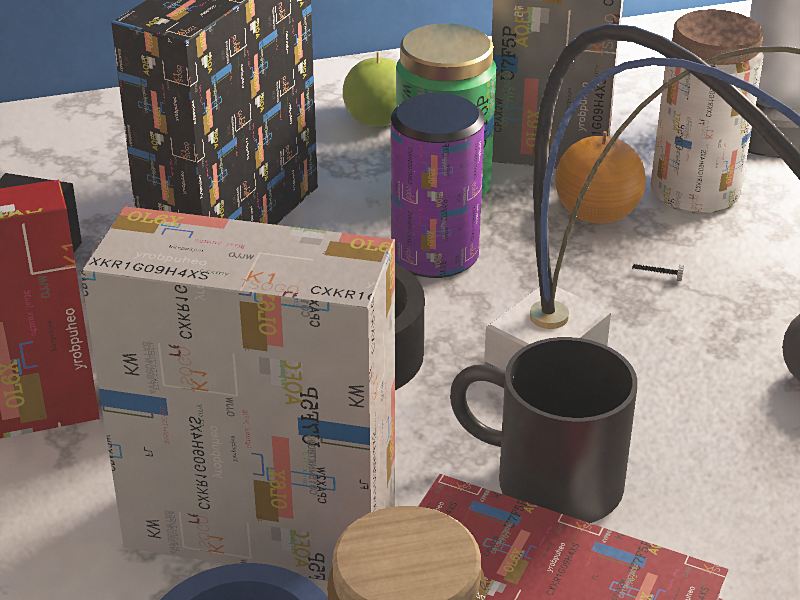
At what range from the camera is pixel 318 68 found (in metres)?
1.343

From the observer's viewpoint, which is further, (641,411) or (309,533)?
(641,411)

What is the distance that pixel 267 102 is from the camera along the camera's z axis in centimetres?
106.9

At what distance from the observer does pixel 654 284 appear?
3.528ft

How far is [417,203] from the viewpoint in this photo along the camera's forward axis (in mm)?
1041

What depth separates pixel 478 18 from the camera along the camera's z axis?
1.386 meters

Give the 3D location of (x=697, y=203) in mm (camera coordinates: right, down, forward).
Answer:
(230, -75, 1138)

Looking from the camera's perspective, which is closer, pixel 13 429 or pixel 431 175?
pixel 13 429

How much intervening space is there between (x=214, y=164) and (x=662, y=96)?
0.347m

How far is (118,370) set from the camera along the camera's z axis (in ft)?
2.554

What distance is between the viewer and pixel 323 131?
1.252 m

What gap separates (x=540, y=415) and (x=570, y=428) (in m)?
0.018

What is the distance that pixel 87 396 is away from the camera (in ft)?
3.084

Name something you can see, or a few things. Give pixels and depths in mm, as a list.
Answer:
- bolt (661, 270): 1078 mm
- can (436, 183): 1027 mm

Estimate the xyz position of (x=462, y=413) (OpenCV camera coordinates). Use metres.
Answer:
(0.039, 0.070, 0.906)

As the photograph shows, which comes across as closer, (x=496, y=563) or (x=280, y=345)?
(x=280, y=345)

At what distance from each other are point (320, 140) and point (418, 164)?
23.6cm

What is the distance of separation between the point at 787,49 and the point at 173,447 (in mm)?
402
